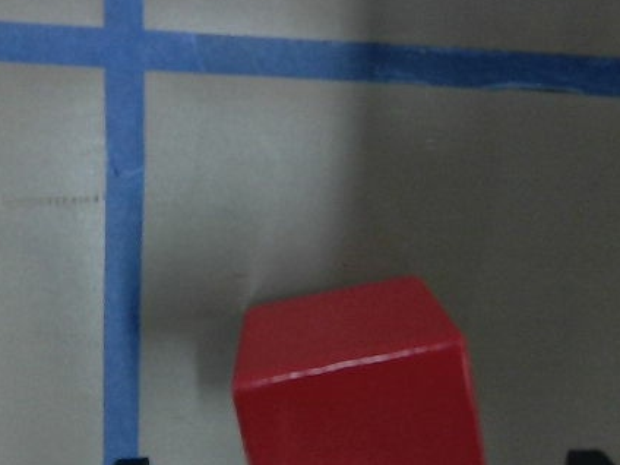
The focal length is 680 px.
> Along the viewing direction, how far away is the spot at x=467, y=240? Report lengths in centimetres. Tell me briefly.
Roughly 18.2 centimeters from the viewpoint.
> Estimate how far from the lens the spot at x=167, y=66 is. Report lengths in centimetres. Tell me briefly.
17.0 centimeters.
> How long would a straight line from the spot at x=467, y=240 to the spot at x=230, y=297 be? Report lengths in centimetres. Tell me briefly.
Best guess: 6.5 centimeters.
> depth from camera for the spot at x=360, y=205
Report lengths in centimetres. Tell me briefly.
I'd estimate 17.9 centimeters.
> What's the distance to the spot at x=271, y=335 from the camera position? Report lengths in centimetres. Tell me briefly.
Roughly 15.9 centimeters from the viewpoint.
> depth from camera for the spot at x=549, y=394
Report lengths in centimetres. Tell me briefly.
19.1 centimeters or so.
